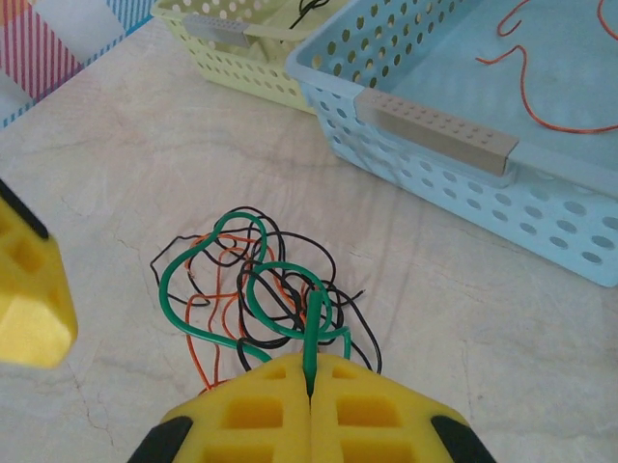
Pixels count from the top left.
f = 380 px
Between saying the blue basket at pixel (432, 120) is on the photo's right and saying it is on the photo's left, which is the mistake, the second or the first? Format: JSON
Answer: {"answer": "the second"}
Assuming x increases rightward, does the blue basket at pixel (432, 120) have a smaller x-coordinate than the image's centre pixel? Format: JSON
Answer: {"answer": "no"}
